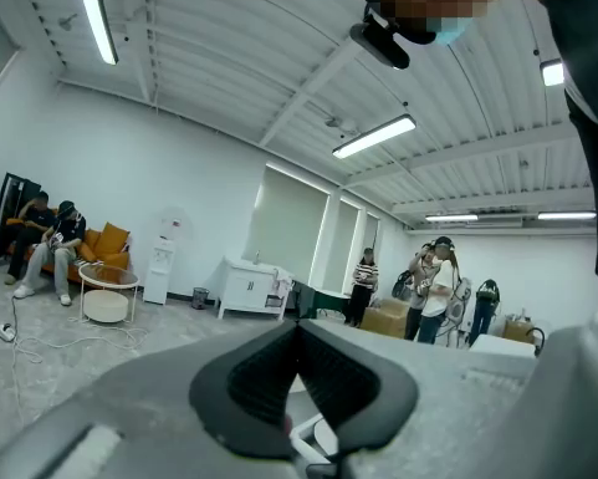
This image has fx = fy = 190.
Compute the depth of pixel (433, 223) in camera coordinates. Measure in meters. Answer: 4.26 m
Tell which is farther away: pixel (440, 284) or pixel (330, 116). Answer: Pixel (330, 116)
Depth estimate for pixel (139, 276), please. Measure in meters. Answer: 2.13 m
